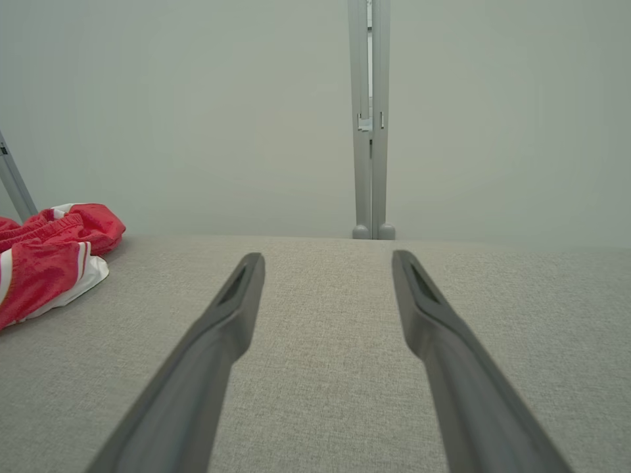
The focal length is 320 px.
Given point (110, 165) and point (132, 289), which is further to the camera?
point (110, 165)

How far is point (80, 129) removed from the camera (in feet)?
2.459

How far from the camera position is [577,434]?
195mm

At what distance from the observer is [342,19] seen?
53.4 cm

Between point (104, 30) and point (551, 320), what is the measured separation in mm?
862

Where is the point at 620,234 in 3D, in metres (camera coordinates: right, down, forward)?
(0.580, -0.004, 0.595)

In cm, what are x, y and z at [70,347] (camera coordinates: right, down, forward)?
(-22.8, 10.4, 29.5)

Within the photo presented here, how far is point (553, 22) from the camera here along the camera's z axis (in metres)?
0.488

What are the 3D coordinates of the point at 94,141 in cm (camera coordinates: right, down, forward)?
(-52.6, -22.7, 75.8)

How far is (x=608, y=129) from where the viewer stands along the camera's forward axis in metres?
0.534

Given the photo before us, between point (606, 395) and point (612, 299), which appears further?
point (612, 299)

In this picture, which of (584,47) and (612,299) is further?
(584,47)

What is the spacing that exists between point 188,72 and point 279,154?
237mm

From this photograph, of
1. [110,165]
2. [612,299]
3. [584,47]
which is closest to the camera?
[612,299]

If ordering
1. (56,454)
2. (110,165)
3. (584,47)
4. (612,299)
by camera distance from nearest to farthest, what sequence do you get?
1. (56,454)
2. (612,299)
3. (584,47)
4. (110,165)

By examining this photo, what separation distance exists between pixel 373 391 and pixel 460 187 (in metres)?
0.513

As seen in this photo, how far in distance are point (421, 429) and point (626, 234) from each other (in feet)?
2.181

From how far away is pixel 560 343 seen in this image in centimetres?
25.9

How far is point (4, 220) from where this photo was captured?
0.418m

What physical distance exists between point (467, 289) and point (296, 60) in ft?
1.602

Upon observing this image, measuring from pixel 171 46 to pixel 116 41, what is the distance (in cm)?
12.5

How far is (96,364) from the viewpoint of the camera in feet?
0.903

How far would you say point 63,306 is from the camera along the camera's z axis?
0.356m
